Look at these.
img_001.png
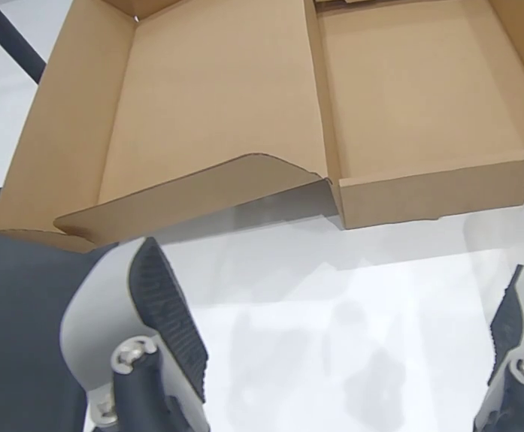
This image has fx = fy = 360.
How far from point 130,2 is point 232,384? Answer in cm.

41.6 cm

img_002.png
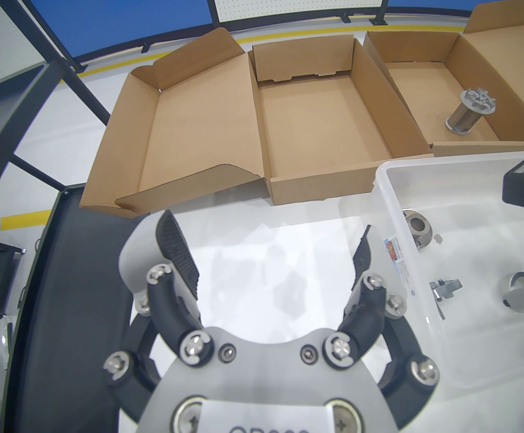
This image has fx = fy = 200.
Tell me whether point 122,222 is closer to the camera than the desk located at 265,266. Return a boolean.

false

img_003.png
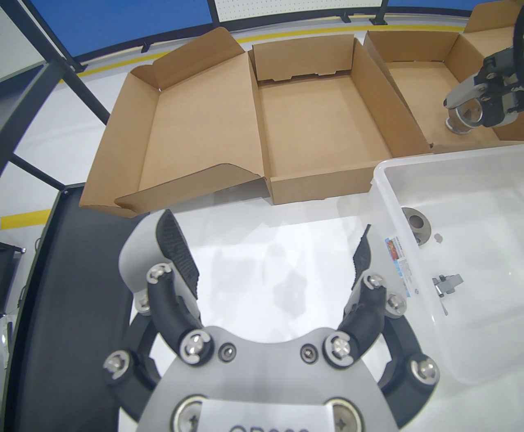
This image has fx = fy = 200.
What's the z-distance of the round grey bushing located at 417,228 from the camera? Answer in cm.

24.7 cm

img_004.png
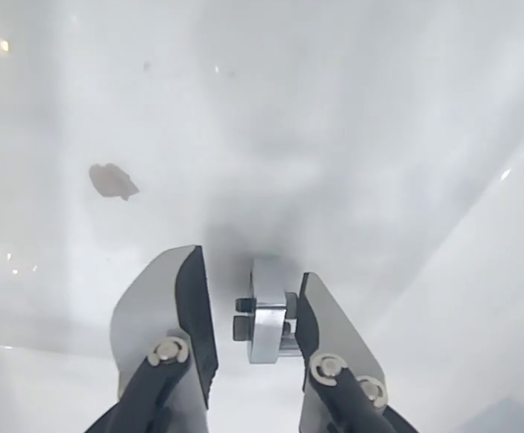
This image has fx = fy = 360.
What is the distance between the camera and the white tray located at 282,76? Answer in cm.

9.5 cm

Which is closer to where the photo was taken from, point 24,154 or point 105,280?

point 24,154

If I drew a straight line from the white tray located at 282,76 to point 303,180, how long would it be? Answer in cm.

3.0 cm

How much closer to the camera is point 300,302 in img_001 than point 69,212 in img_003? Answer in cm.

26.4 cm

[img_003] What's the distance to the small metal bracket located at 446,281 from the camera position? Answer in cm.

21.5 cm

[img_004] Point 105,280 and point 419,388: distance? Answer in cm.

17.7 cm

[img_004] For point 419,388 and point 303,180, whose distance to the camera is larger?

point 419,388

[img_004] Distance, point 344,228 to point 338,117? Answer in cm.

3.8 cm

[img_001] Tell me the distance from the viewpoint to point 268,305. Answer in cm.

27.2 cm

